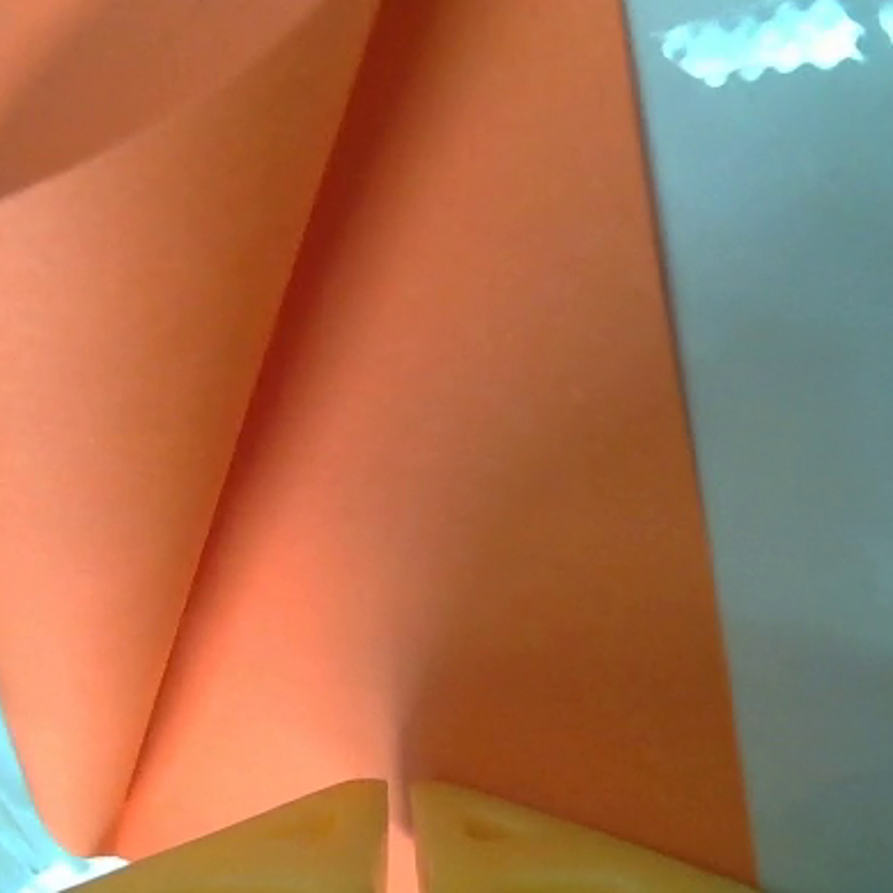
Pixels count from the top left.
fingers-to-sheet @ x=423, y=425 vertical offset, tool frame	Up 46 mm
the sheet range from camera	69 mm
fingertip-to-sheet lateral offset	Right 1 mm
